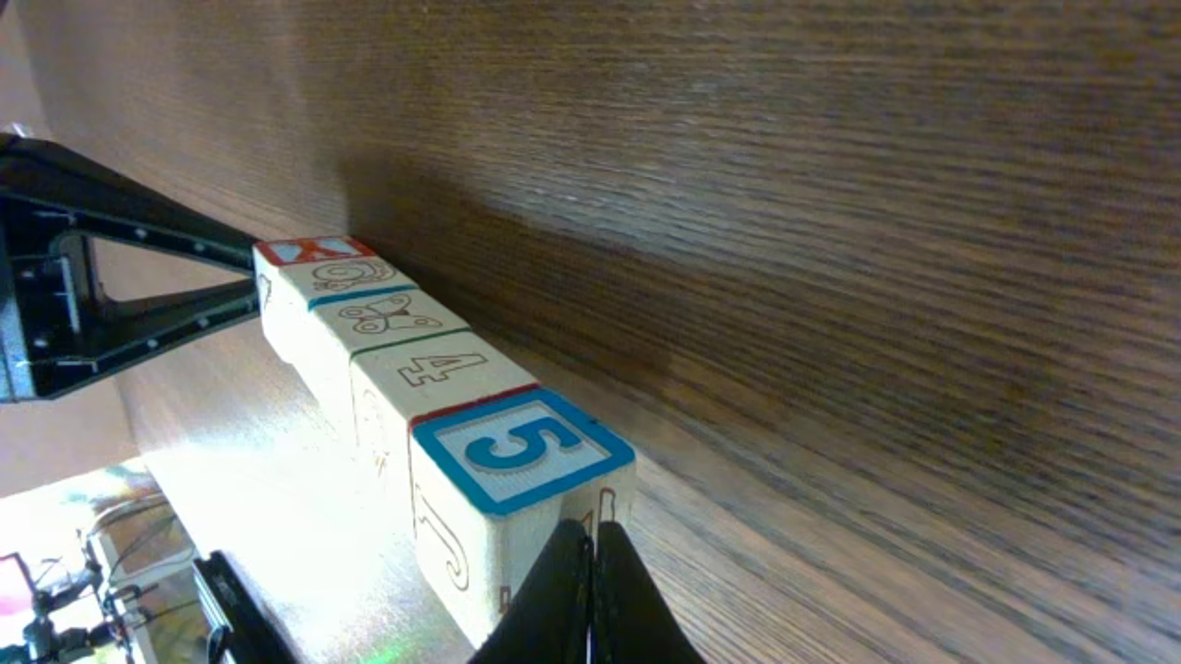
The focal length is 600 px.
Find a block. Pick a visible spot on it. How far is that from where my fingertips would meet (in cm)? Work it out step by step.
Where the fingertips would meet: pixel (584, 549), depth ≈ 9.5 cm
Block: pixel (519, 463), depth ≈ 9.8 cm
Ahead = object depth - fingertip depth = 9.8 - 9.5 = 0.3 cm
Right of the fingertips ≈ -1.1 cm
Down from the fingertips ≈ -1.3 cm
Distance = sqrt(ahead^2 + right^2 + down^2) = sqrt(0.3^2 + (-1.1)^2 + (-1.3)^2) = 1.7 cm
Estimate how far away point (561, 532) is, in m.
0.09
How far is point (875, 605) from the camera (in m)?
0.10
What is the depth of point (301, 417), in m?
0.28
